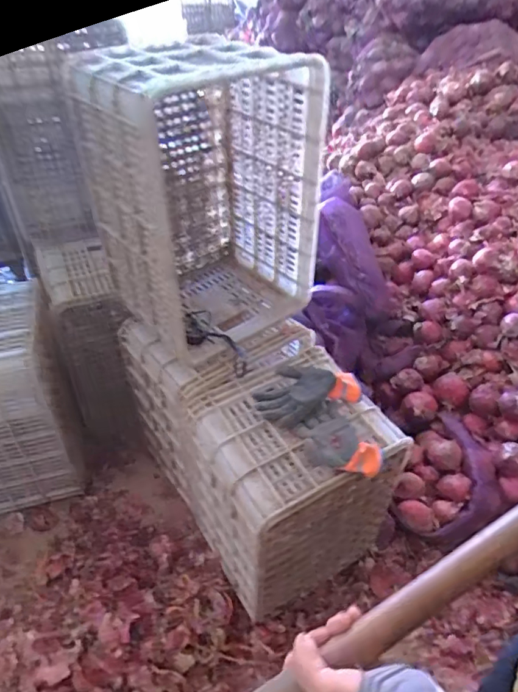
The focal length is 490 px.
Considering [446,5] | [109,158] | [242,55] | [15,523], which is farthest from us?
[446,5]

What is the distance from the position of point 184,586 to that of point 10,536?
55.0cm

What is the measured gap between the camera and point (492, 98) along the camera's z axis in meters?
2.056

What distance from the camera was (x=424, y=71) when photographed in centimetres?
222.8

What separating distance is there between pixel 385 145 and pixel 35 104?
1.317 meters

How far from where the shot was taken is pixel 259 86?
2.978 feet

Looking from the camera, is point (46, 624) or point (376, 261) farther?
point (376, 261)

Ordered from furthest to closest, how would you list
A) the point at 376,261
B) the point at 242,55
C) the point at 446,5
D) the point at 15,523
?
the point at 446,5, the point at 376,261, the point at 15,523, the point at 242,55

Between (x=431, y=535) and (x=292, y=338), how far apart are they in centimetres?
63.1

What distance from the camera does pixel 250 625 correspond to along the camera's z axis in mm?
1128

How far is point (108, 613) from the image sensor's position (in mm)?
996

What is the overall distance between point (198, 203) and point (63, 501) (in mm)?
900

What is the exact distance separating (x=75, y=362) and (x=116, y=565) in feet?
1.835

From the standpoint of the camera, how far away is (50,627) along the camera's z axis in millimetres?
1001

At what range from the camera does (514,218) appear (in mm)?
1622

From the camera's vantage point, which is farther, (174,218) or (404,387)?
(404,387)

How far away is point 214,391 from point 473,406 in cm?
82.6

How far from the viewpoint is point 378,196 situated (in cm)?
186.7

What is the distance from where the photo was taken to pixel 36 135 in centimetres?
124.7

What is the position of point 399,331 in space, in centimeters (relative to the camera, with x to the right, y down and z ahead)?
(44.4, -4.7, 154.5)

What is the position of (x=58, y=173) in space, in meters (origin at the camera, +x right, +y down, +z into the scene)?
(-0.515, -0.444, 1.257)

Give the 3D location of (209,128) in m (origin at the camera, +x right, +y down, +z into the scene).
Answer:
(-0.107, -0.470, 1.057)

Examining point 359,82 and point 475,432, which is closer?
point 475,432
